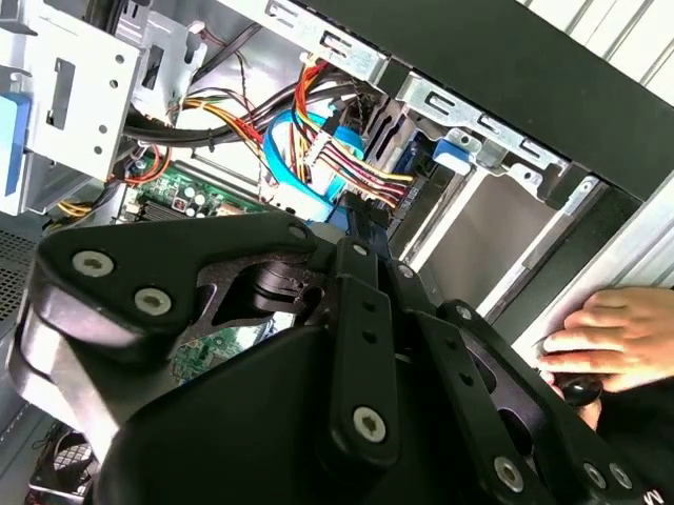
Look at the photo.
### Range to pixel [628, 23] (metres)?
0.303 m

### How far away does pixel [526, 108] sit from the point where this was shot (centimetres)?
16.4 cm

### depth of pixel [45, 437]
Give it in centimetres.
35.1 cm

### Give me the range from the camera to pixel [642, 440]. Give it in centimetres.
51.3 cm

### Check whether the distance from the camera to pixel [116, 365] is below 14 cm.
yes

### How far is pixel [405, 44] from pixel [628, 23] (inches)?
10.2 in

